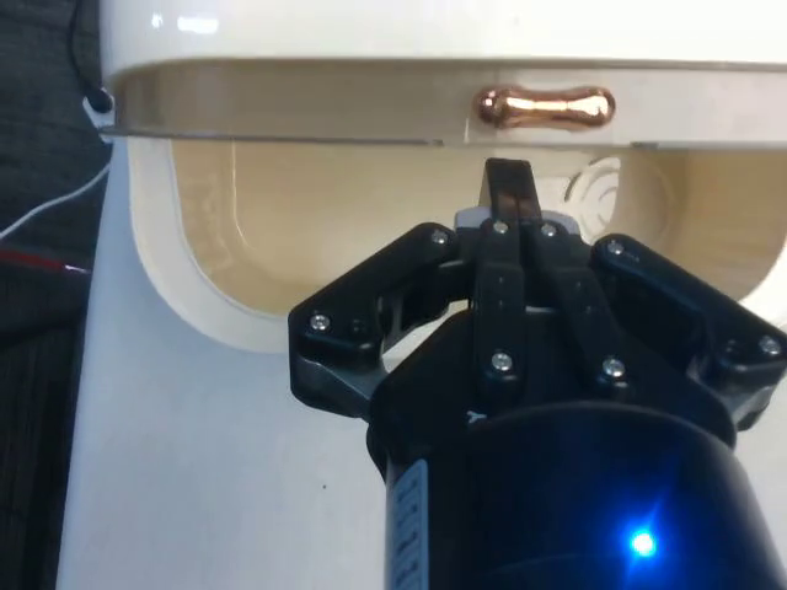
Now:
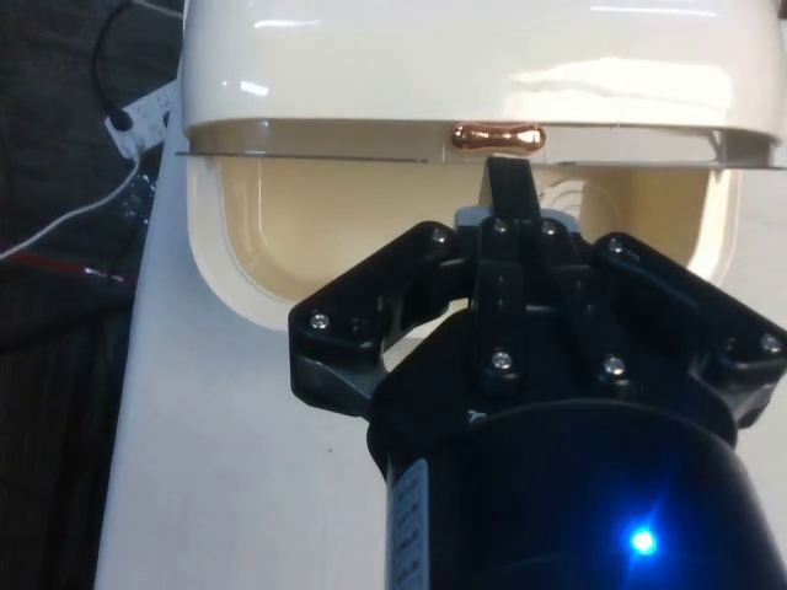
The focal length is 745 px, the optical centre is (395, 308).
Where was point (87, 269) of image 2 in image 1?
[67, 266]
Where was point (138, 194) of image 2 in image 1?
hidden
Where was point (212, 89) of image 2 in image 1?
[137, 22]
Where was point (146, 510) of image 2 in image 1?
[103, 557]
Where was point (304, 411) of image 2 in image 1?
[290, 439]
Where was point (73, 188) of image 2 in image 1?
[49, 176]
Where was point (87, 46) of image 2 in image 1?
[63, 20]
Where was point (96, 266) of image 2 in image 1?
[78, 262]
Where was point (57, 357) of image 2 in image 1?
[31, 359]
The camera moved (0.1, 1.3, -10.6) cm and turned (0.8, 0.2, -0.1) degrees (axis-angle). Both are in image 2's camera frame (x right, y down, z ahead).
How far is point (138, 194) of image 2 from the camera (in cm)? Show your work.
Match in image 1: hidden, so can't triangulate
Depth ≈ 140.0 cm
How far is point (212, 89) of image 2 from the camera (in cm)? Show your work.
Match in image 1: (137, 22)
Lens distortion: small
Corrected for the turn = (137, 22) rotated by (-0.8, -0.2, 0.1) degrees = (136, 33)
Disparity in x = 136 - 212 = -76 px
Pixels from centre = 136 - 395 = -259 px
Depth = (focal length × move right - pixels from centre × move ahead) / disparity = (745 × 0.1 - (-259) × (-10.6)) / (-76) = (74.5 - 2745.4) / (-76) = -2670.9 / (-76) = 35.1 cm
